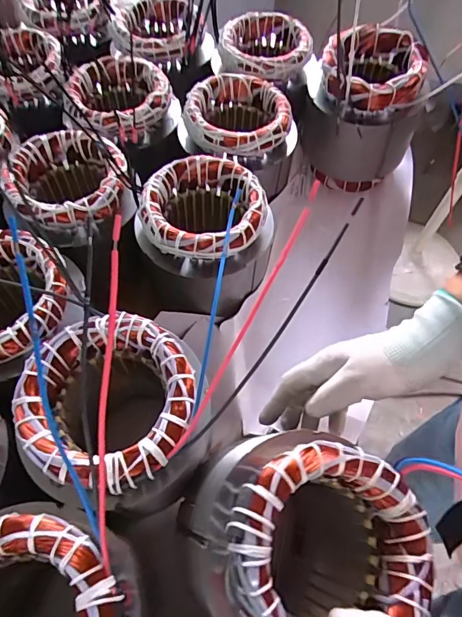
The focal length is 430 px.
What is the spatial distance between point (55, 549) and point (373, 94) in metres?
0.554

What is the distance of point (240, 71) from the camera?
57.9 centimetres

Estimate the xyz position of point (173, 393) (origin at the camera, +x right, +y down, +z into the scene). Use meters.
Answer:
(-0.044, 0.065, 0.325)

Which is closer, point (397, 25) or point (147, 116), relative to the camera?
point (147, 116)

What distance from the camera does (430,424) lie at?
59.6 centimetres

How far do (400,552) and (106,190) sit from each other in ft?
1.336

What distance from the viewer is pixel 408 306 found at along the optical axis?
1.562 m

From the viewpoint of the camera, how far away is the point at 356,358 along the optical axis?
0.338 metres

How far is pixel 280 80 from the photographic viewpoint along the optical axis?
596 millimetres

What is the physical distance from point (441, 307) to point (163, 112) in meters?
0.399

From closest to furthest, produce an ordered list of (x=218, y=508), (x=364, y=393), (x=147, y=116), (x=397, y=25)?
(x=218, y=508) → (x=364, y=393) → (x=147, y=116) → (x=397, y=25)

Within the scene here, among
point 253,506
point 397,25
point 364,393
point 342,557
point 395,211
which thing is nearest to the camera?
point 253,506

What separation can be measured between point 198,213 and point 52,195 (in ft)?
0.583

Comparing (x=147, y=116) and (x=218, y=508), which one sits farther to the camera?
(x=147, y=116)

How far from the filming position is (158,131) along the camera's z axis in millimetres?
555

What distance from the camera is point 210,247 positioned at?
1.356ft

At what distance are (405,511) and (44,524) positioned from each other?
0.240 meters

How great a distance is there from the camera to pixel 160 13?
25.42 inches

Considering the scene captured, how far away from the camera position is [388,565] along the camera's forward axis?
0.290 m

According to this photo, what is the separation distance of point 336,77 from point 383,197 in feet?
0.665

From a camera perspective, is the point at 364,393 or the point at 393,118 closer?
the point at 364,393

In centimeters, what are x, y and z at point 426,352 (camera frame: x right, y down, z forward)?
(14.8, 3.4, 32.2)

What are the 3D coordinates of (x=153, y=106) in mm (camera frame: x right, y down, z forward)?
(-96, -249, 525)
